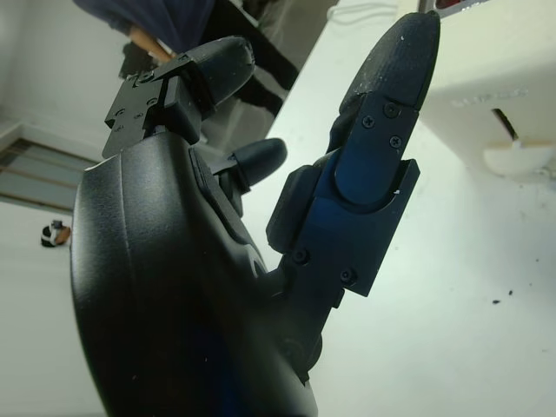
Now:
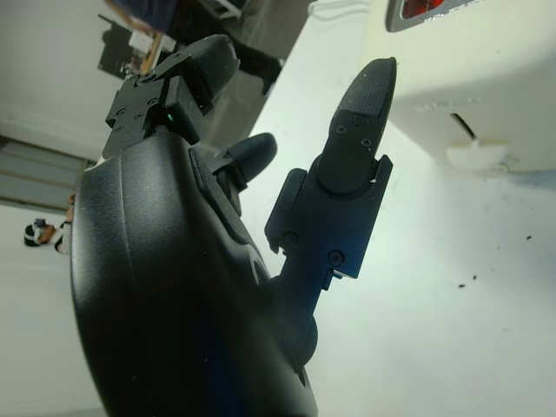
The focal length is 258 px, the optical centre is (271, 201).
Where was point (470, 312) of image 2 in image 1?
[506, 331]
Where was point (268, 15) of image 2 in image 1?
[284, 25]
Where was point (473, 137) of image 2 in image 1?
[515, 137]
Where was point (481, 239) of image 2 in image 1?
[518, 251]
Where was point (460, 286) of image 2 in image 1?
[495, 302]
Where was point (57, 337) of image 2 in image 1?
[67, 338]
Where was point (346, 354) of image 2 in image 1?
[364, 372]
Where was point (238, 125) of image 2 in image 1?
[252, 132]
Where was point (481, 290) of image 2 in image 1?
[519, 308]
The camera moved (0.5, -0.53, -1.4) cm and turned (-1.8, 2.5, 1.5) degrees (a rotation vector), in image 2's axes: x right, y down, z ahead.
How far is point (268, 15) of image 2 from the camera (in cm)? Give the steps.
Match in image 1: (284, 25)
Lens distortion: small
With the camera's turn undone = (284, 25) rotated by (1.8, -2.5, -1.5) degrees = (268, 13)
Parallax in y = 13 − 15 = -2 px, too small to triangulate
Estimated depth ≈ 210.0 cm
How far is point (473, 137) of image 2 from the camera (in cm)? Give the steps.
Match in image 1: (515, 137)
Lens distortion: small
With the camera's turn undone = (515, 137) rotated by (1.8, -2.5, -1.5) degrees = (495, 125)
Parallax in x = 495 − 473 = 22 px
Pixels from centre = 495 − 271 = 224 px
Depth = (focal length × move right − pixels from centre × move ahead) ÷ parallax = (258 × 0.5 − 224 × (-1.4)) ÷ 22 = (129 − (-313.6)) ÷ 22 = 442.6 ÷ 22 = 20.1 cm
